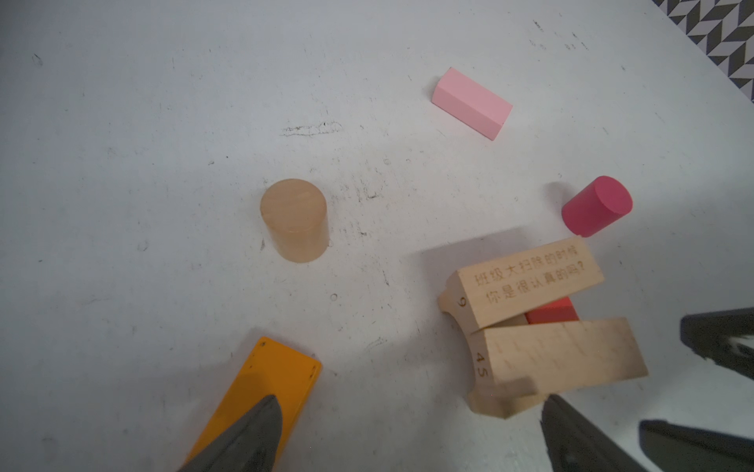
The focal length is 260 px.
- Would a ruler show the pink bar seen at x=462, y=97 as wider than 7 centimetres? Reply YES or NO.
- NO
- Would a ruler show the tan cylinder seen at x=294, y=205 as wider than 5 centimetres? Reply YES or NO.
- NO
- Tell me the actual length of the pink bar seen at x=462, y=97. I need it in cm.
- Around 6.0 centimetres
- From the camera's point of view, is the pink bar seen at x=462, y=97 or the tan cylinder seen at x=294, y=205 farther away?
- The pink bar
